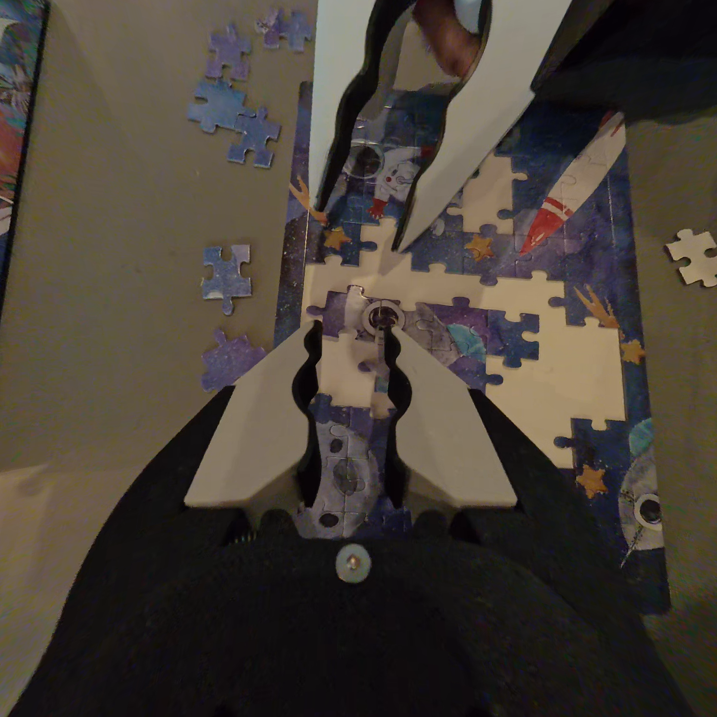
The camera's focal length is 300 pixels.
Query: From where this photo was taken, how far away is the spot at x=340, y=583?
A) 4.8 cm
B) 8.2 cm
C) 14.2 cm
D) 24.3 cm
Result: A
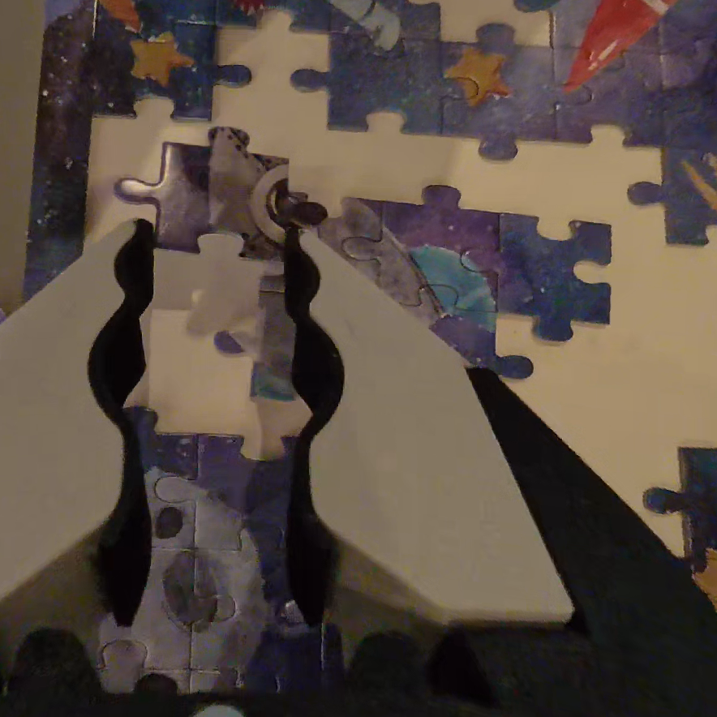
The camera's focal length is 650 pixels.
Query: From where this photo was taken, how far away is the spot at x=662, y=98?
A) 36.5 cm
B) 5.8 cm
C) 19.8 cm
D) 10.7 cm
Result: C
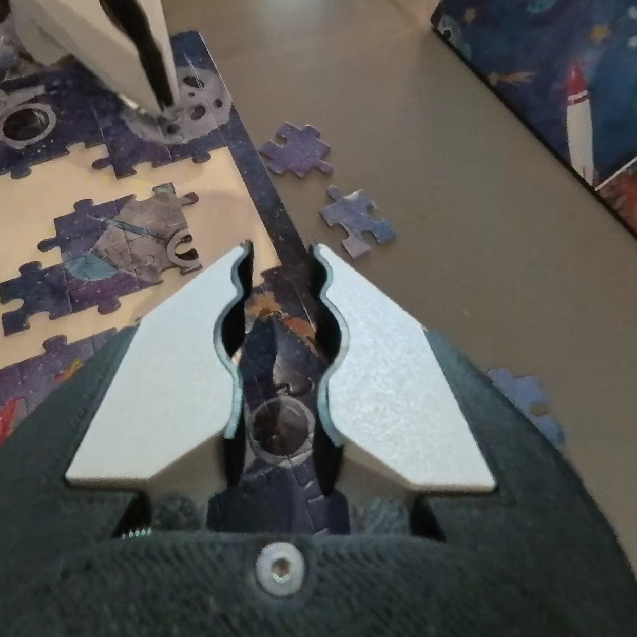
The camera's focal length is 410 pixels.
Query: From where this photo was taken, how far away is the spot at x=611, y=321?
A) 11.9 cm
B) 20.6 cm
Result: B
